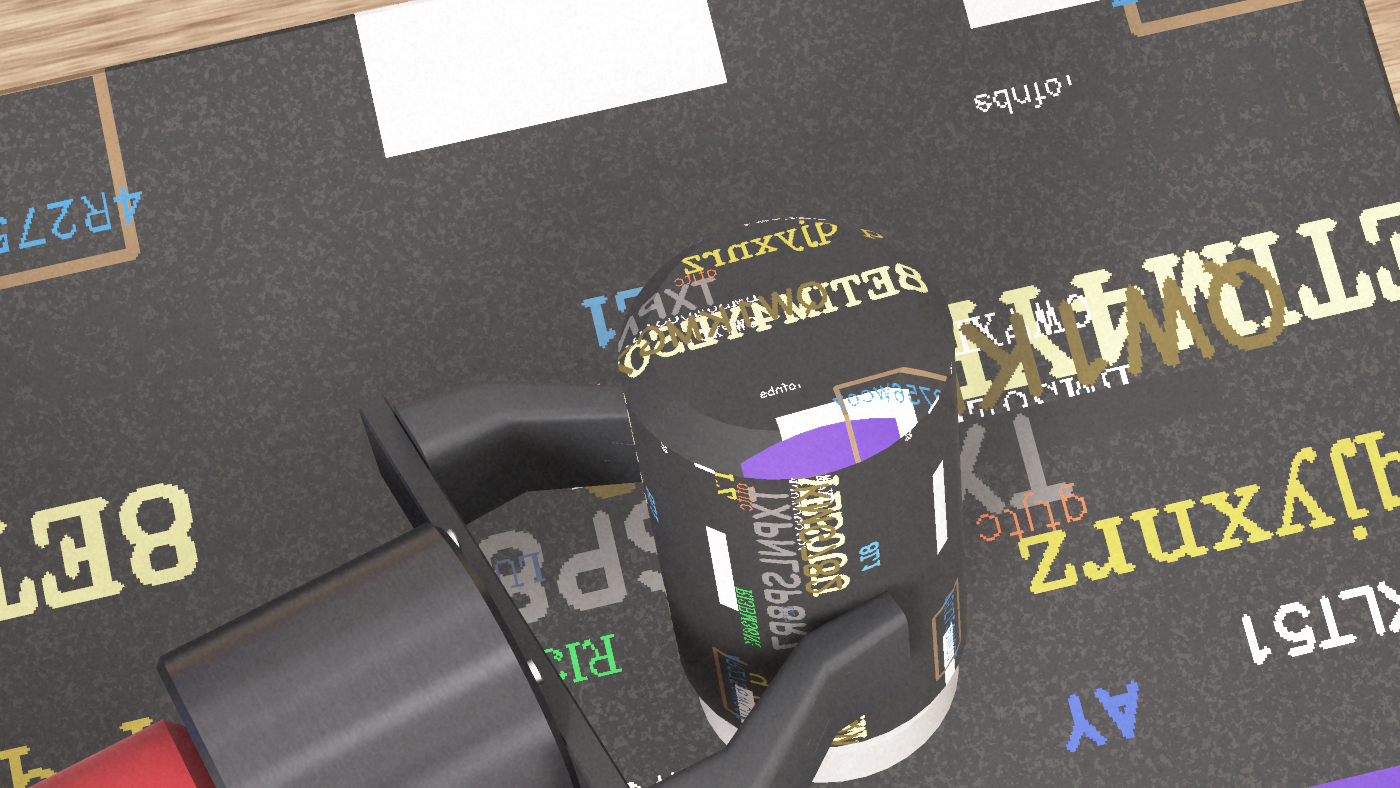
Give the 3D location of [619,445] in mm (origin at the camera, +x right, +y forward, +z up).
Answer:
(-16, 520, -10)

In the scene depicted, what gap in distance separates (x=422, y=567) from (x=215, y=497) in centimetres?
15.8

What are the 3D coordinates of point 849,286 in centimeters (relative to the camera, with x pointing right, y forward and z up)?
(2.7, 46.5, 1.9)

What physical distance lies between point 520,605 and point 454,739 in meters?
0.153

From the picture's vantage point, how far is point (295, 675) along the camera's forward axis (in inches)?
18.07

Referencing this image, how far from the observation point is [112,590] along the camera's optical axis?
0.611 metres

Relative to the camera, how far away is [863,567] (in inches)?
18.62

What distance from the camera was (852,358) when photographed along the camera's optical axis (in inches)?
17.92

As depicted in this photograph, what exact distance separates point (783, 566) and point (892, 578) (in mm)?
23

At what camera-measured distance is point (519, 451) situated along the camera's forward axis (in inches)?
20.53

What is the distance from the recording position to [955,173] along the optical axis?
0.636 meters

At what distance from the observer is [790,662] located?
473 millimetres

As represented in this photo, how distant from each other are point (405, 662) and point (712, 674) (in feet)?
0.251

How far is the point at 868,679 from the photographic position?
482 mm

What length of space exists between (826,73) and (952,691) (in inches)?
6.85

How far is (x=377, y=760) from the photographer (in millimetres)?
455

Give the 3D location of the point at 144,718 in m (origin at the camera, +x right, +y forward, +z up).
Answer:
(-0.129, 0.605, -0.075)

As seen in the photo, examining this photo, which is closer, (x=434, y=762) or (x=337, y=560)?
(x=434, y=762)

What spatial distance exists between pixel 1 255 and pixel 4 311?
14 millimetres

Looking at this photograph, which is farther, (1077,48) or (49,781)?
(1077,48)
